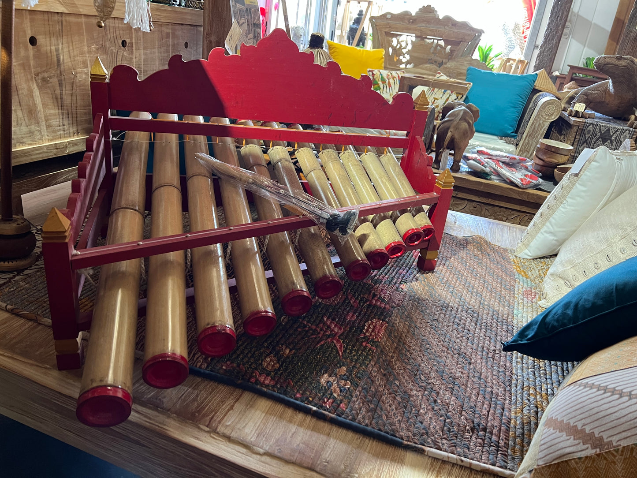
**Question:** Which one's nearer, the bamboo tube at (117, 299) or the teal velvet pillow at (499, 99)?
**Answer:** bamboo tube

**Question:** So how far away from us is the red packaged item at (515, 173) in this picture, in metres? Number only.
**Answer:** 2.16

**Question:** Work out how far the spot at (451, 285) is from the camera's viewpoint. (in metres) Number only.
**Answer:** 1.39

**Question:** Which object has the greater depth, the spot at (544, 373) or the spot at (92, 411)?
**Answer:** spot at (544, 373)

